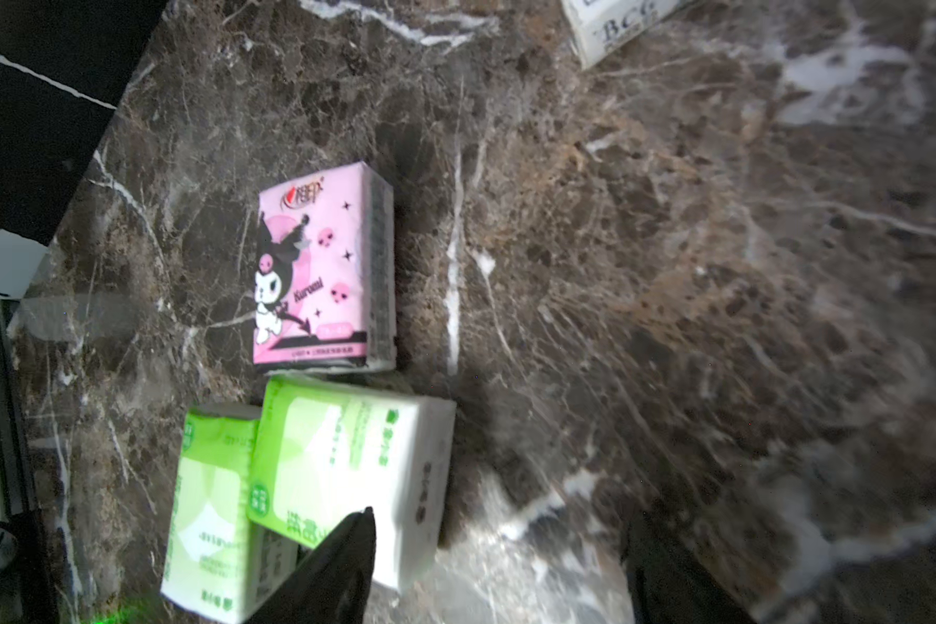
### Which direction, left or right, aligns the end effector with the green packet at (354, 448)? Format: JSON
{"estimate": "left"}

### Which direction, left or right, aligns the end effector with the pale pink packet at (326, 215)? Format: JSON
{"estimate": "left"}

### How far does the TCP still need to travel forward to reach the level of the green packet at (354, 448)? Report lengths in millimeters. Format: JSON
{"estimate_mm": 23}

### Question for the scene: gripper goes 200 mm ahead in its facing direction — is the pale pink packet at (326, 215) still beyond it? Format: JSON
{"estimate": false}

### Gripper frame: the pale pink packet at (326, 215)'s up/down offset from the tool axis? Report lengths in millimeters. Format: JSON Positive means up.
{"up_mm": 63}

